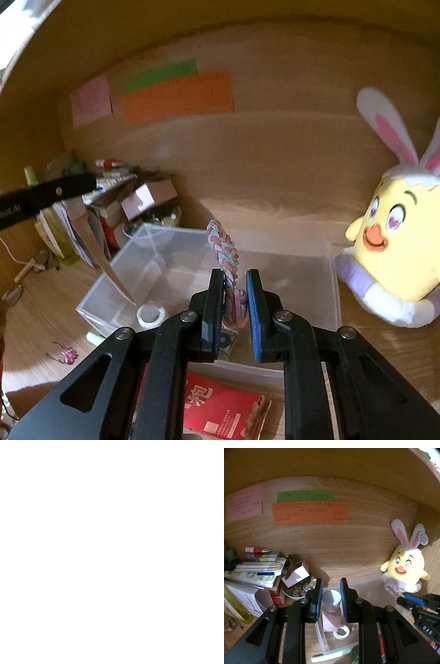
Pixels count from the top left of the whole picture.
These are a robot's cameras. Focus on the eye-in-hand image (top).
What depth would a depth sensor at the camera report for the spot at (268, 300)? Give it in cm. 8.9
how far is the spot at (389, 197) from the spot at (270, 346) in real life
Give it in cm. 20.1
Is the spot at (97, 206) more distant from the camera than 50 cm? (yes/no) No
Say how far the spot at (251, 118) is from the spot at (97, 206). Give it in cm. 28.1
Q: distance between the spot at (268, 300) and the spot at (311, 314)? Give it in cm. 17.9
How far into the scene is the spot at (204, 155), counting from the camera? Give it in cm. 31.9
